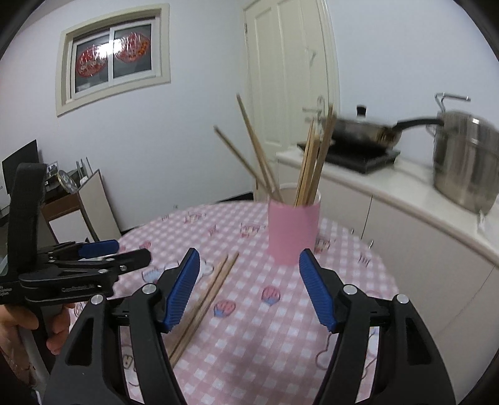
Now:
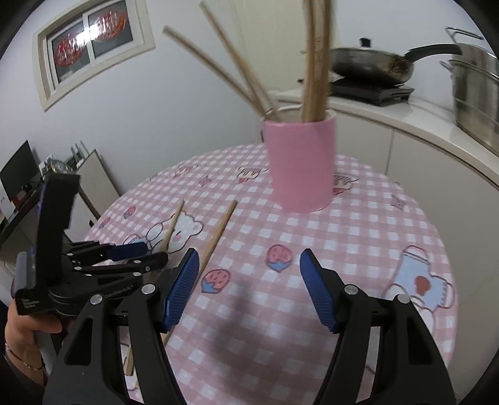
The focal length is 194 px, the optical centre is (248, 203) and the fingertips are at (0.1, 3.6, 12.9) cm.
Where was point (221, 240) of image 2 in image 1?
[228, 279]
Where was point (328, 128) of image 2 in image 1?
[315, 210]
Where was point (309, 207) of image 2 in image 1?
[295, 262]
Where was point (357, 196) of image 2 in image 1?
[333, 254]
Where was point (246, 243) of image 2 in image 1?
[247, 283]
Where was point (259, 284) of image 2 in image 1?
[256, 312]
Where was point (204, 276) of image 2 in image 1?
[215, 304]
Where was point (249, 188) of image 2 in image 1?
[250, 242]
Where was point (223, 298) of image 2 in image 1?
[230, 320]
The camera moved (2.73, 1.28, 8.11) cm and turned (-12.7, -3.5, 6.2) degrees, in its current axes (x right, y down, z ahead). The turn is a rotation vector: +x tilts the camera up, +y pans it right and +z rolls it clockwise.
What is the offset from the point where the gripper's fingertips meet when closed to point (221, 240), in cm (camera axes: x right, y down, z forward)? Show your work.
In image 1: (228, 279)
Lens distortion: small
With the camera's turn undone = (228, 279) rotated by (12.7, 3.5, -6.2) degrees = (246, 234)
Parallax in x = 246 - 221 = 25 px
Pixels from centre = 246 - 248 = -2 px
Depth = (focal length * move right - pixels from centre * move ahead) / parallax = (194 * 2.73 - (-2) * 8.11) / 25 = (529.62 - (-16.22)) / 25 = 545.84 / 25 = 21.8 cm
Right of the camera = (x - centre x) * depth / focal length = (221 - 248) * 21.8 / 194 = -3.0 cm
Down from the camera = (y - centre y) * depth / focal length = (240 - 203) * 21.8 / 194 = 4.2 cm
From the fingertips = (right, down, depth) - fingertips = (-3.0, 4.2, 21.8) - (0.1, 3.6, 12.9) = (-3.1, 0.6, 8.9) cm
Between the fingers? no
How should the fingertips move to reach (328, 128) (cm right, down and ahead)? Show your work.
In image 1: (315, 210)
Lens distortion: too large to triangulate
Depth by eye ~ 16.4 cm
Right of the camera ~ 7.7 cm
Down from the camera ~ -7.2 cm
From the fingertips = (right, down, depth) - fingertips = (7.7, -7.2, 16.4) - (0.1, 3.6, 12.9) = (7.6, -10.8, 3.5) cm
Between the fingers? no
